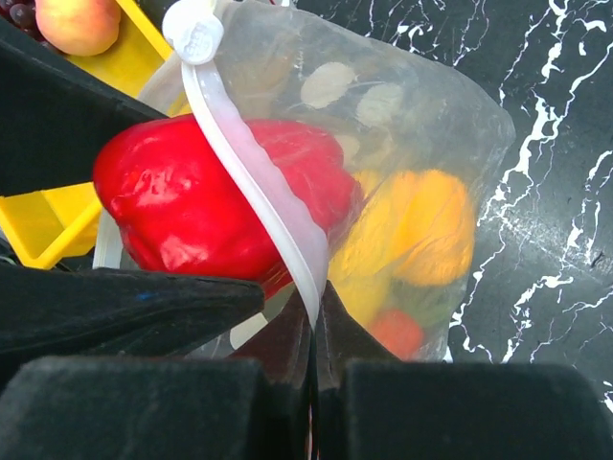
Input: Estimate how far from the lens point (101, 185) is.
Output: 13 cm.
Input: Estimate how far from the lens point (12, 20) is.
Output: 43 cm.
Input: Estimate how far from the lens point (83, 165) is.
Output: 16 cm.
